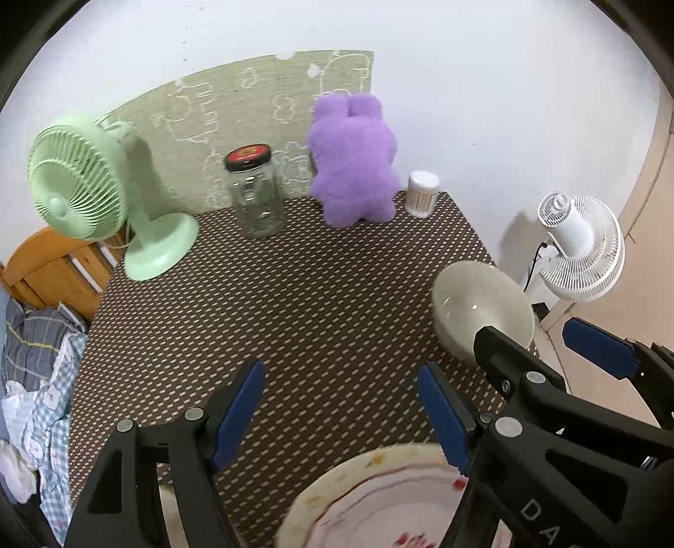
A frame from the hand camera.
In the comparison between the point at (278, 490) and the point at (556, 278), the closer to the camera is the point at (278, 490).
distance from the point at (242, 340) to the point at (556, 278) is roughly 68.1 cm
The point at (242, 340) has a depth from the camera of 29.4 cm.
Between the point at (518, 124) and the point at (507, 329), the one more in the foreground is the point at (507, 329).
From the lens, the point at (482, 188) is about 50.6 cm away.
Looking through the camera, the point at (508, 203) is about 54.1 cm away.
